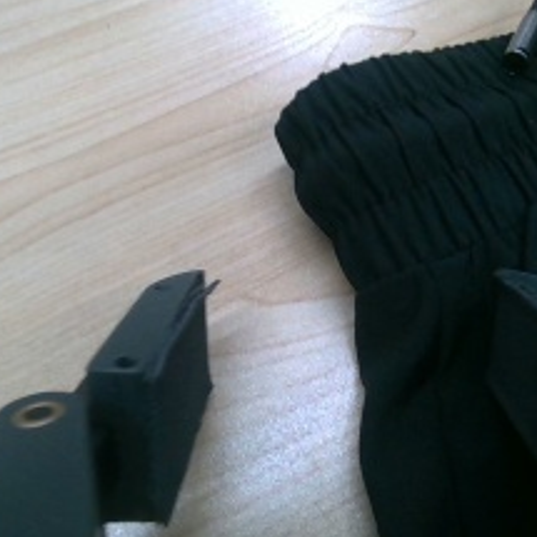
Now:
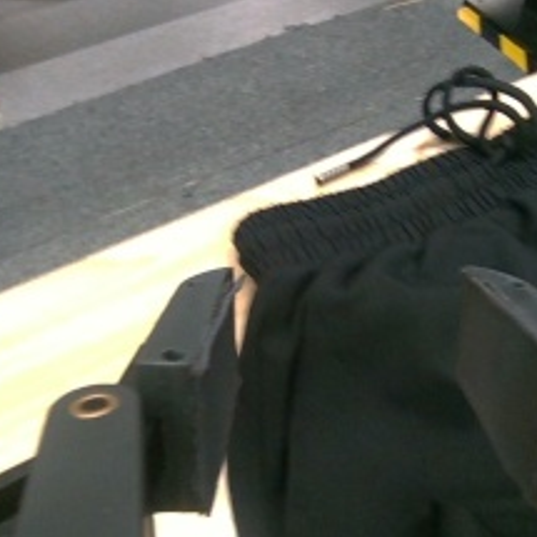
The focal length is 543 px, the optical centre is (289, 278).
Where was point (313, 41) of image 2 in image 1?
out of view
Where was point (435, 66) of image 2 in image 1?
out of view
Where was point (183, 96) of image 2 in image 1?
out of view
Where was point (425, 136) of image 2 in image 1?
out of view
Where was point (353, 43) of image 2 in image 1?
out of view
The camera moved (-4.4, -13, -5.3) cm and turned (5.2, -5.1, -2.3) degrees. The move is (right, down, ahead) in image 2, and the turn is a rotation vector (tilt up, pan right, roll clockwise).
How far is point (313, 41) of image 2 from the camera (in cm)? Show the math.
Match in image 1: out of view, so can't triangulate
Depth by eye ≈ 131.1 cm
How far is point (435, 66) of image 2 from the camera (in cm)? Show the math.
Match in image 1: out of view, so can't triangulate
Depth by eye ≈ 124.4 cm
